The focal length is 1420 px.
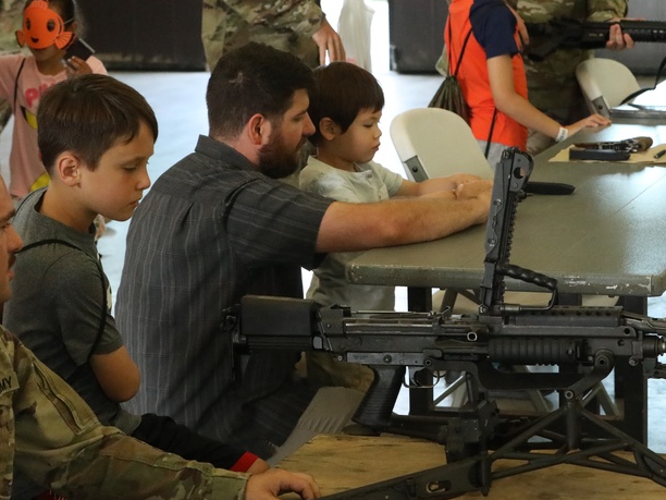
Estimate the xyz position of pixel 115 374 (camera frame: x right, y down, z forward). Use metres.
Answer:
(-0.35, 0.20, 2.30)

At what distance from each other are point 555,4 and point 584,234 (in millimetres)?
2642

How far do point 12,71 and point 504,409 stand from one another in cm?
215

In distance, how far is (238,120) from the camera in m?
2.75

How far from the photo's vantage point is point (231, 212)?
2.57 meters

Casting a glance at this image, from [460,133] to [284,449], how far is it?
4.92 feet

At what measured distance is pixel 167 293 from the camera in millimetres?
2597

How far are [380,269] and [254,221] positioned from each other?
0.25 metres

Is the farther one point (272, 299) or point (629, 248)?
point (629, 248)

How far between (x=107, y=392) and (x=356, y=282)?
1.74ft

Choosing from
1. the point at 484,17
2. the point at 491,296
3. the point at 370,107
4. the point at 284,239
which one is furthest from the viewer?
the point at 484,17

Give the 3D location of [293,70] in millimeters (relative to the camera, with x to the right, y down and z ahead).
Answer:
(-78, -353, 2777)

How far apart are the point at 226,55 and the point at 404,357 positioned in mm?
955

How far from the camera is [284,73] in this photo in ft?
9.05

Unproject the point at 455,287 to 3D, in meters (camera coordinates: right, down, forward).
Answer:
(0.22, 0.07, 2.58)

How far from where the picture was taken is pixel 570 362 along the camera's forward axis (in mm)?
2032

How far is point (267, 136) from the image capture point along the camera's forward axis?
9.03ft

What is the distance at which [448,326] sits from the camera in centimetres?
209

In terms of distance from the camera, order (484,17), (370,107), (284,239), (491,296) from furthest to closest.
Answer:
(484,17) > (370,107) > (284,239) > (491,296)

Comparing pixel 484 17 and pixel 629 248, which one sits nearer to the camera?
pixel 629 248

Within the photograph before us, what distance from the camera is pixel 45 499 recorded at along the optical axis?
230 cm

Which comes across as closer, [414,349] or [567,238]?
[414,349]

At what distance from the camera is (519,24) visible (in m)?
4.71
